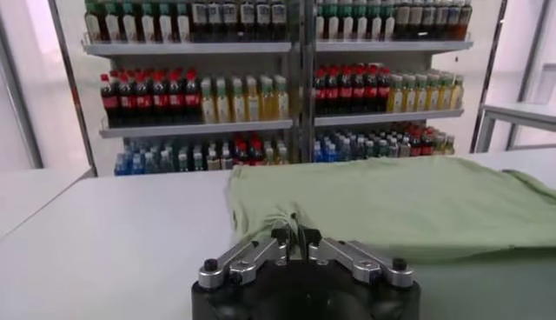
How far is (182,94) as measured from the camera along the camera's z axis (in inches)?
52.25

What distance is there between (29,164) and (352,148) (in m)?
2.141

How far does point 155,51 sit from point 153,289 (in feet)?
3.906

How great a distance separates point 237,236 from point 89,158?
1165 millimetres

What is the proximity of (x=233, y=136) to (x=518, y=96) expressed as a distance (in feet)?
7.869

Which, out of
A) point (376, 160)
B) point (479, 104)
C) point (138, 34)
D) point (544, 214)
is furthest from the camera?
point (479, 104)

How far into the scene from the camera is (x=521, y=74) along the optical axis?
2.290 metres

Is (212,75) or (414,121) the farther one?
(414,121)

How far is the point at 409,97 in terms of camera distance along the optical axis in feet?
4.969

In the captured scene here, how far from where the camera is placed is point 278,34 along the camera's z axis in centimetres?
136.4

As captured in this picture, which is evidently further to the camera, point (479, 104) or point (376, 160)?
point (479, 104)

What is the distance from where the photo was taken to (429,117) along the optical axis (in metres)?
1.541

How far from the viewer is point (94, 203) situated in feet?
1.573

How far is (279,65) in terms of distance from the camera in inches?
64.76

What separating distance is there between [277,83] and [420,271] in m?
1.201

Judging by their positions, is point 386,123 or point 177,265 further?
point 386,123

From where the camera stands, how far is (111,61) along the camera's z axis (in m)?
1.514

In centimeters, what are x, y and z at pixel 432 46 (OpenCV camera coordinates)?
(78.3, -59.8, 144.3)

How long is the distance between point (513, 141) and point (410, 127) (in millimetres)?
1439

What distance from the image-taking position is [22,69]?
1803 mm

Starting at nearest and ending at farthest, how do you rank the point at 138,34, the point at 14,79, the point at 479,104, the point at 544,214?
1. the point at 544,214
2. the point at 138,34
3. the point at 479,104
4. the point at 14,79

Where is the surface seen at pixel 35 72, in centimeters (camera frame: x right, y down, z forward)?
(-156.4, -59.1, 182.7)

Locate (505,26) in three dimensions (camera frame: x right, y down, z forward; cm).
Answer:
(170.6, -103.5, 213.3)
